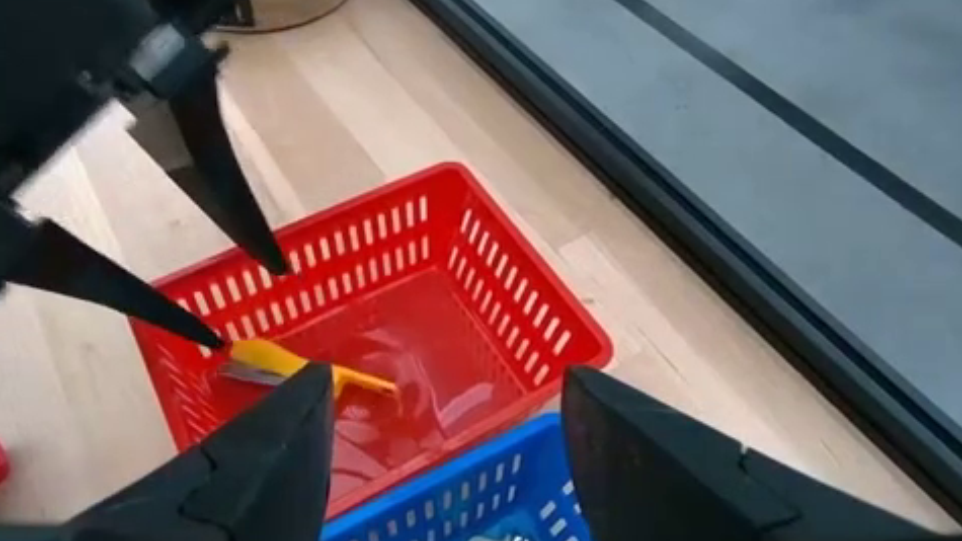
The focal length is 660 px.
three-part gripper move to the blue basket seen at <501, 493> ... 3.1 cm right; 10.5 cm down; 10.7 cm forward
